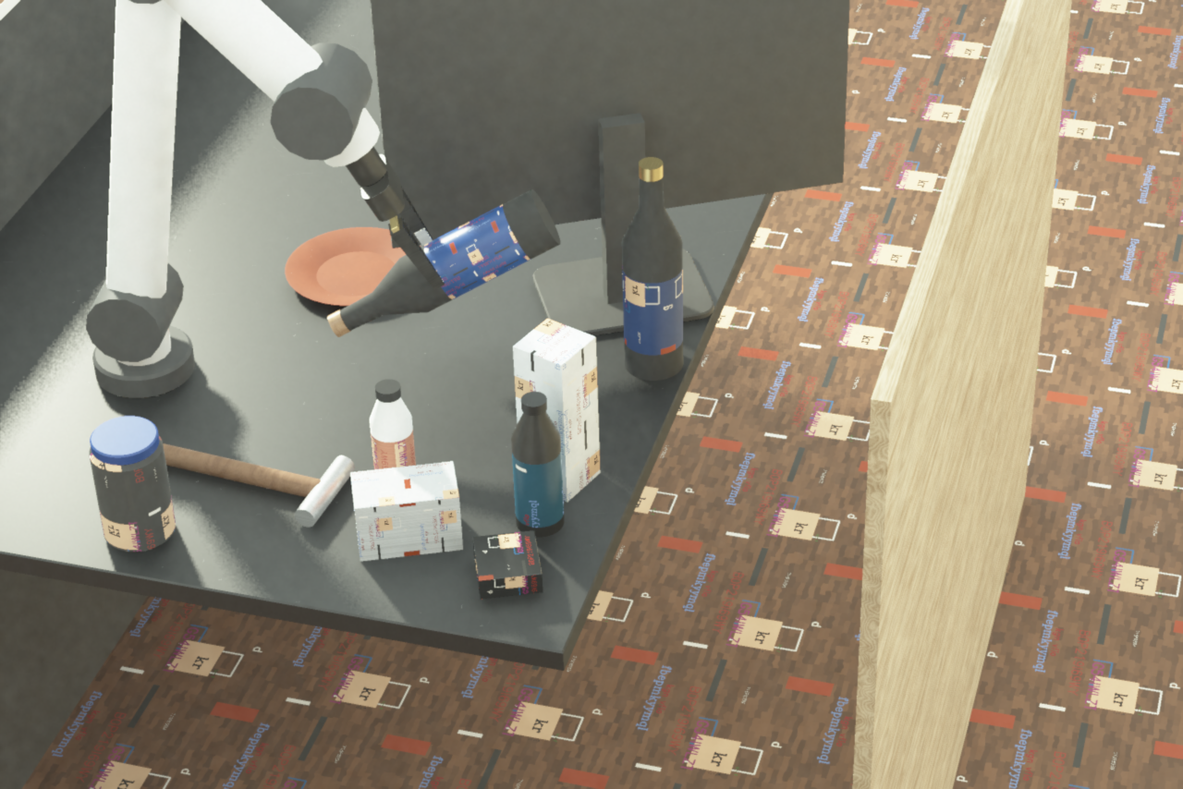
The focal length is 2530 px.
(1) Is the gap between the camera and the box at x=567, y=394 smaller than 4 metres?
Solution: Yes
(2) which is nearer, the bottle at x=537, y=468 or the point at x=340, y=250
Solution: the bottle at x=537, y=468
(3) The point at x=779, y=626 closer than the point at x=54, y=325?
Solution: No
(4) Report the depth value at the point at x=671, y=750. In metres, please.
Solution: Close to 3.93 metres.
